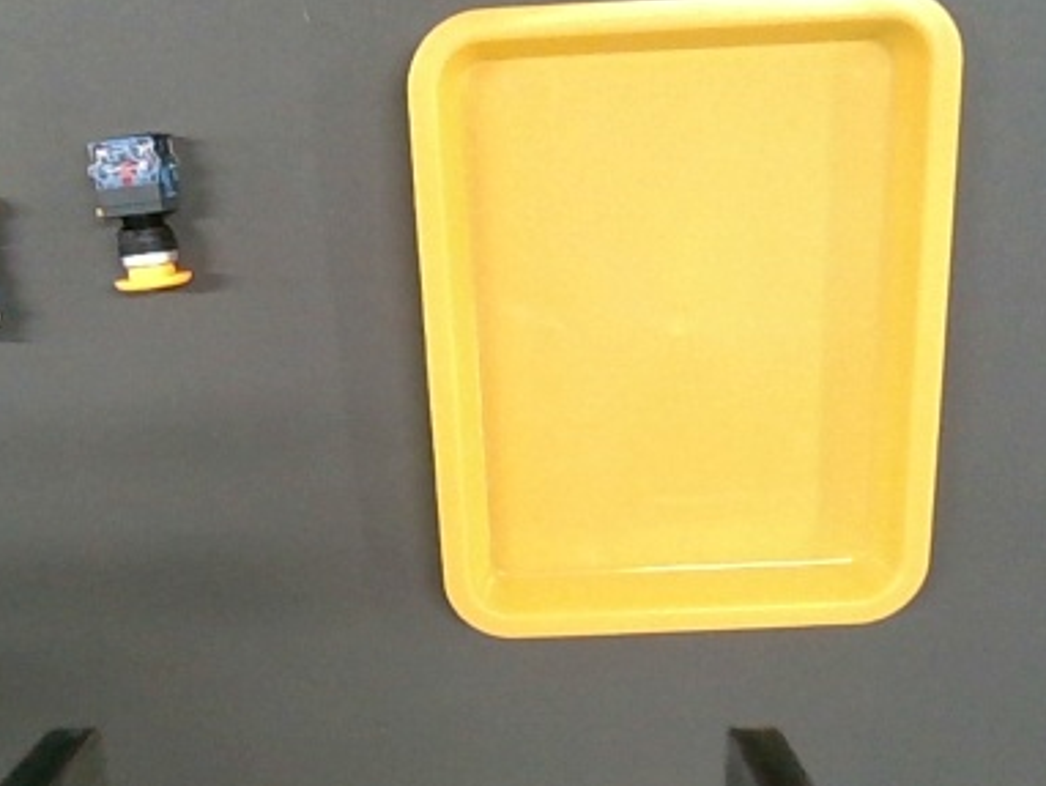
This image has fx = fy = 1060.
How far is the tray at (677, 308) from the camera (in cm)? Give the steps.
Physical size ≈ 26.6 cm
Edges: (423, 326), (948, 302)
Size in pixels = √((948 - 423)² + (326 - 302)²) = 526 px
Distance from the camera = focal length · physical size / size in pixels = 1060 · 26.6 / 526 = 53.6 cm
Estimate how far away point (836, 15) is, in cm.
50.1
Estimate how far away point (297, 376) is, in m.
0.585
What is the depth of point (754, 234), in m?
0.553
